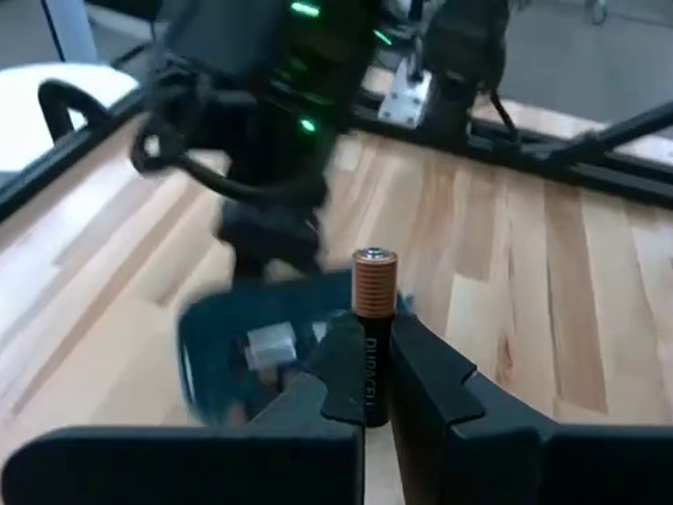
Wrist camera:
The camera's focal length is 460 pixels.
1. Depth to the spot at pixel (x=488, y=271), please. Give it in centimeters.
The spot at pixel (x=488, y=271) sits about 43.6 cm away.
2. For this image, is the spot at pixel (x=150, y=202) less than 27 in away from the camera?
Yes.
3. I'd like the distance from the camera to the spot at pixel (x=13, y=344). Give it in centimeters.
Roughly 33.3 cm.
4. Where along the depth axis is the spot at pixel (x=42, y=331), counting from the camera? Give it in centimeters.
34.3 cm from the camera.
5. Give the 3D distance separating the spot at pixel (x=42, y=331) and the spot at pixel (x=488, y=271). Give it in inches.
My estimate is 15.1 in.
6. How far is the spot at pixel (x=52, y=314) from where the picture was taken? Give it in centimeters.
About 35.3 cm from the camera.
